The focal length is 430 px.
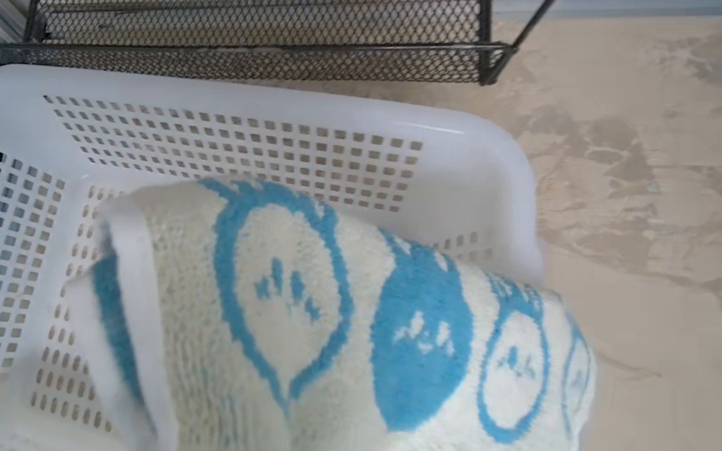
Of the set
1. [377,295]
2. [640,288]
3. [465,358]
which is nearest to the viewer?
[377,295]

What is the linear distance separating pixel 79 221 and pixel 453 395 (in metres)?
0.304

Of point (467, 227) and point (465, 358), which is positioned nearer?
point (465, 358)

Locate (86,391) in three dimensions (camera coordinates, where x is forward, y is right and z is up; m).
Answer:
(0.283, -0.199, -0.116)

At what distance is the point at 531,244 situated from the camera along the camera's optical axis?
0.235 meters

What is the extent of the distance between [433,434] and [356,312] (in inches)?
1.90

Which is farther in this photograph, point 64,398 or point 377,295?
point 64,398

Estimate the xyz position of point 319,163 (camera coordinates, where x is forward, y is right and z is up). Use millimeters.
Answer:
(282, -29, 38)

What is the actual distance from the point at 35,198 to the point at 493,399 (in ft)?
1.042

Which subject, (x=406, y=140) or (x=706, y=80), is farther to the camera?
(x=706, y=80)

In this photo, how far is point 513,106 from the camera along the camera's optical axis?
0.366 metres

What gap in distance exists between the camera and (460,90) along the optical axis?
367 mm

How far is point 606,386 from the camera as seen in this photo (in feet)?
1.079

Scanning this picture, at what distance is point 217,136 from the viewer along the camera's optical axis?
0.267m

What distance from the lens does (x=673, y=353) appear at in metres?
0.336

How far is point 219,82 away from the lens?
23.9 cm

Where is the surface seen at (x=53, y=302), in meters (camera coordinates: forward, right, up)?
(0.295, -0.240, -0.058)

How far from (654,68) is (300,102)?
276mm

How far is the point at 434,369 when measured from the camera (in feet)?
0.483

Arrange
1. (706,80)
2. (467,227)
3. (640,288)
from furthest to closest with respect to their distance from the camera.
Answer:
(706,80), (640,288), (467,227)

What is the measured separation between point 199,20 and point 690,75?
0.376m

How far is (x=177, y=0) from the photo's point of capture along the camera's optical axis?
1.206 ft

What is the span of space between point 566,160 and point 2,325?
0.422 metres
